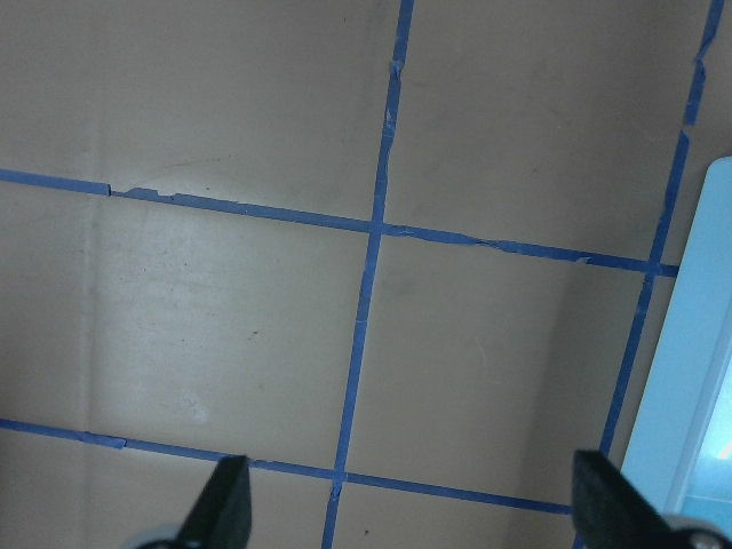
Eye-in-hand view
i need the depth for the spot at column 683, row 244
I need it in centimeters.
44.6
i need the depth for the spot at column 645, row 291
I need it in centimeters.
45.6
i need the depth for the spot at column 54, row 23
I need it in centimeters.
43.4
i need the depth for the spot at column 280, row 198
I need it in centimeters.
45.5
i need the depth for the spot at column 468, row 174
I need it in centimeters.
44.3
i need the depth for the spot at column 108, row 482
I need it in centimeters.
52.0
